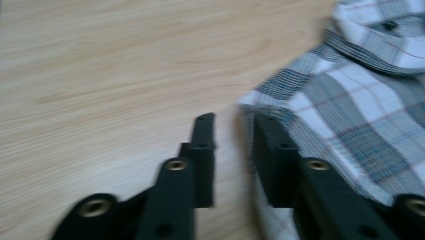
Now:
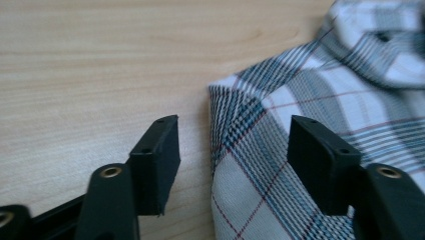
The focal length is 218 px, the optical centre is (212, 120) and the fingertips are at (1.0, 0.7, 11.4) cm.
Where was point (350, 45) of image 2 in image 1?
[355, 40]
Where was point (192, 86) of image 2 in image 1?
[218, 98]
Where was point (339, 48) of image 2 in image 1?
[345, 45]
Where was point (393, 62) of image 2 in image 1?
[400, 49]
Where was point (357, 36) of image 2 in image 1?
[362, 30]
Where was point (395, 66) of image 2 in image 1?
[402, 53]
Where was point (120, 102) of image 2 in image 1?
[163, 119]
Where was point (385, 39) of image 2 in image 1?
[389, 28]
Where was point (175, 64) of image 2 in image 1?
[201, 82]
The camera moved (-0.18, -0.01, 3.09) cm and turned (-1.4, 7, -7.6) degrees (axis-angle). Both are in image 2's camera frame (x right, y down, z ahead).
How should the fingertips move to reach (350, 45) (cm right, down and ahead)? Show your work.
In image 1: (355, 40)
Lens distortion: small
Corrected for the turn = (355, 40) rotated by (1.4, -7, 7.6) degrees = (329, 57)
Disparity in x = 329 - 350 = -21 px
Pixels from centre = 329 - 212 = 117 px
Depth = (focal length · move right - pixels from centre · move ahead) / disparity = (218 · (-0.18) - 117 · 3.09) / (-21) = (-39.24 - 361.53) / (-21) = -400.77 / (-21) = 19.1 cm
Right of the camera = (x - centre x) · depth / focal length = (350 - 212) · 19.1 / 218 = 12.1 cm
Down from the camera = (y - centre y) · depth / focal length = (45 - 120) · 19.1 / 218 = -6.6 cm
Offset = (right, down, depth) - fingertips = (12.1, -6.6, 19.1) - (1.0, 0.7, 11.4) = (11.1, -7.3, 7.7) cm
Between the fingers? no
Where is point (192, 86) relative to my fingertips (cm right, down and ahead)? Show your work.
In image 1: (218, 98)
Lens distortion: small
Corrected for the turn = (218, 98) rotated by (1.4, -7, 7.6) degrees = (195, 92)
Disparity in y = 92 - 86 = 6 px, too small to triangulate
Estimated depth ≈ 15.1 cm
Right of the camera = (x - centre x) · depth / focal length = (192 - 212) · 15.1 / 218 = -1.4 cm
Down from the camera = (y - centre y) · depth / focal length = (86 - 120) · 15.1 / 218 = -2.4 cm
Offset = (right, down, depth) - fingertips = (-1.4, -2.4, 15.1) - (1.0, 0.7, 11.4) = (-2.4, -3.1, 3.7) cm
Between the fingers? no
